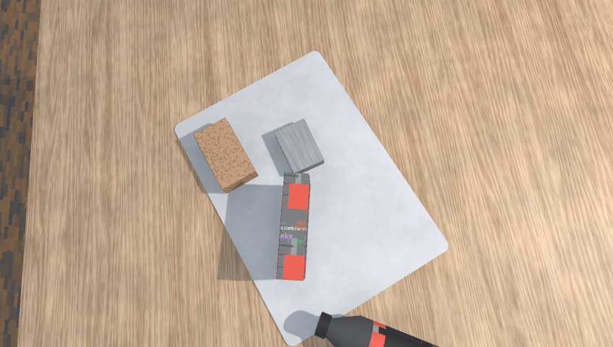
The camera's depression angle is 76 degrees.
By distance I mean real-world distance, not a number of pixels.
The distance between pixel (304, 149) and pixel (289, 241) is 14.8 centimetres.
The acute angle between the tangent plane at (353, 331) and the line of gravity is 56 degrees.
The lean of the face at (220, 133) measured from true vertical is 90 degrees.
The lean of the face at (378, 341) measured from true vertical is 69 degrees.
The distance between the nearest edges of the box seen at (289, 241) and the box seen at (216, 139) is 4.8 centimetres.
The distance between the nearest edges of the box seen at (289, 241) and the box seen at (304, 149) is 1.3 centimetres.
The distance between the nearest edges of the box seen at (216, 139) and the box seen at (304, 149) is 4.7 centimetres.
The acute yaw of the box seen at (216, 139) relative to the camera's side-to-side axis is 60 degrees.
